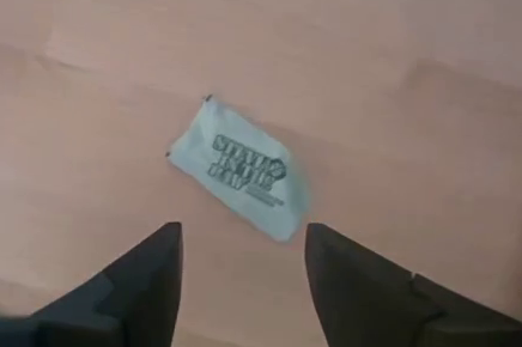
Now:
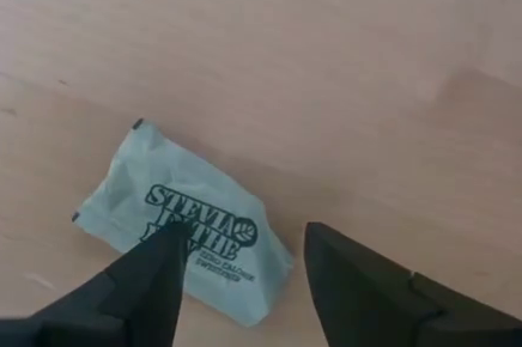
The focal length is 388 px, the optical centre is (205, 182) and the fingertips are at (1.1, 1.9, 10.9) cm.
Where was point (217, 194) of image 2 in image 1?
[258, 144]
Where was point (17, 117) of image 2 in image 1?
[133, 104]
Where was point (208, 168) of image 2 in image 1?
[252, 127]
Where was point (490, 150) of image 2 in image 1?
[448, 115]
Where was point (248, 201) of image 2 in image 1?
[279, 149]
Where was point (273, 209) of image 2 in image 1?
[296, 155]
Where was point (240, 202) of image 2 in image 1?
[273, 150]
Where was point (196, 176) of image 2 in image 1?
[244, 132]
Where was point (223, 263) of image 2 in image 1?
[263, 193]
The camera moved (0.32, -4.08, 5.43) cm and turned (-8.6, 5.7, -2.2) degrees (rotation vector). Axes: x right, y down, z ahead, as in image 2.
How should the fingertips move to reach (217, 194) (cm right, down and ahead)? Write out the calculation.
In image 1: (258, 144)
Lens distortion: small
With the camera's turn undone = (258, 144) rotated by (8.6, -5.7, 2.2) degrees = (222, 86)
Shift in y = 86 - 194 = -108 px
Pixels from centre = 86 - 182 = -96 px
Depth = (focal length * move down - pixels from centre * move ahead) / shift = (388 * (-4.08) - (-96) * 5.43) / (-108) = (-1583.04 - (-521.28)) / (-108) = -1061.76 / (-108) = 9.8 cm
Right of the camera = (x - centre x) * depth / focal length = (217 - 205) * 9.8 / 388 = 0.3 cm
Down from the camera = (y - centre y) * depth / focal length = (194 - 182) * 9.8 / 388 = 0.3 cm
From the fingertips = (right, down, depth) - fingertips = (0.3, 0.3, 9.8) - (1.1, 1.9, 10.9) = (-0.8, -1.6, -1.1) cm
If I closed now, would that point be between the fingertips? no
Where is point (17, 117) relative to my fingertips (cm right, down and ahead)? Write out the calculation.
In image 1: (133, 104)
Lens distortion: small
With the camera's turn undone = (133, 104) rotated by (8.6, -5.7, 2.2) degrees = (92, 35)
Shift in y = 35 - 117 = -82 px
Pixels from centre = 35 - 182 = -147 px
Depth = (focal length * move down - pixels from centre * move ahead) / shift = (388 * (-4.08) - (-147) * 5.43) / (-82) = (-1583.04 - (-798.21)) / (-82) = -784.83 / (-82) = 9.6 cm
Right of the camera = (x - centre x) * depth / focal length = (17 - 205) * 9.6 / 388 = -4.7 cm
Down from the camera = (y - centre y) * depth / focal length = (117 - 182) * 9.6 / 388 = -1.6 cm
From the fingertips = (right, down, depth) - fingertips = (-4.7, -1.6, 9.6) - (1.1, 1.9, 10.9) = (-5.8, -3.5, -1.3) cm
If I closed now, would that point be between the fingertips? no
